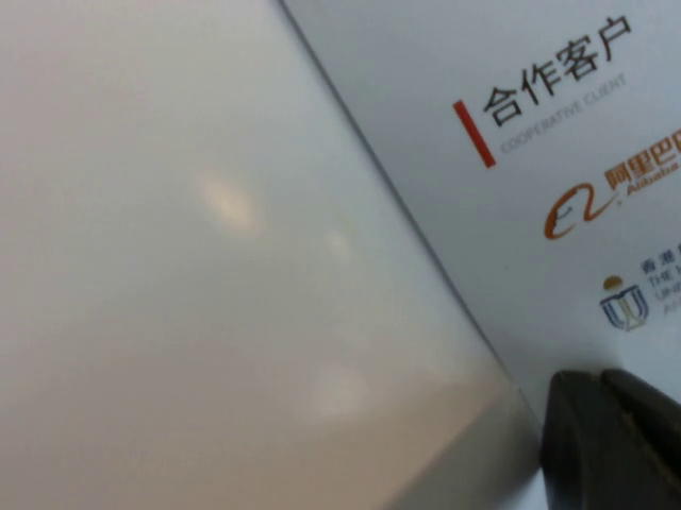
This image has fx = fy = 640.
Relative to the camera, point (29, 114) sits at a depth of 3.7 inches.
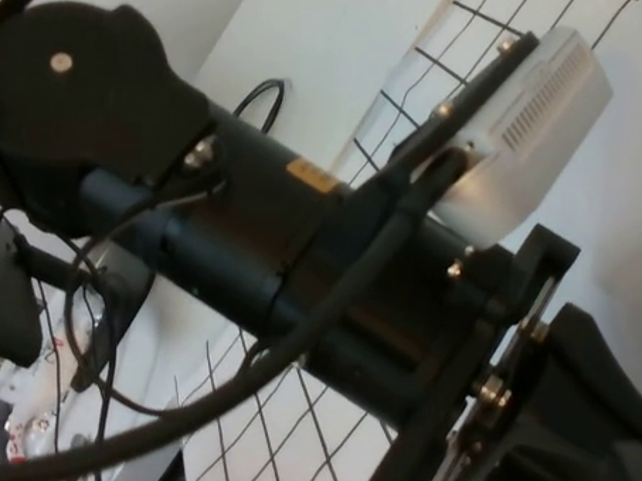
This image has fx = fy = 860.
Relative to the camera, point (427, 456) sits at a depth of 8.8 inches.
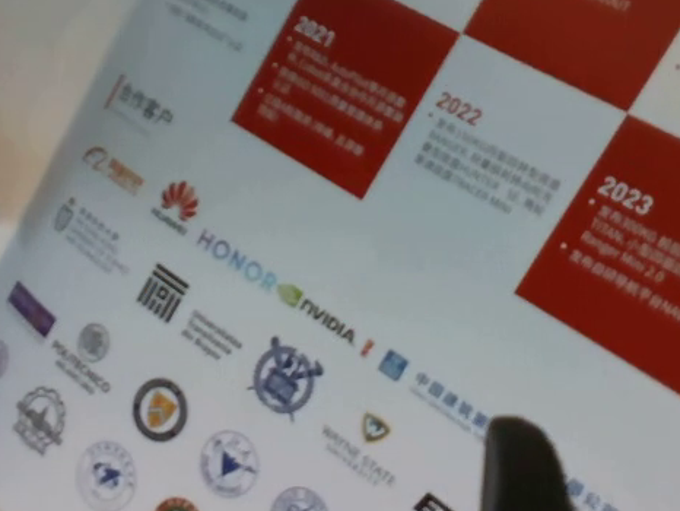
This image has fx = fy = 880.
Relative to the camera, point (470, 387) sits at a depth of 8.5 inches.
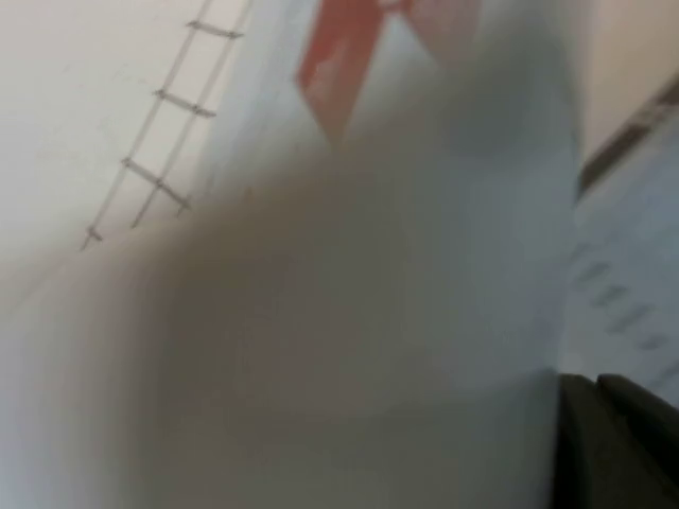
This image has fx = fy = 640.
Relative to the camera, point (626, 481) sits at a depth of 3.0 inches.
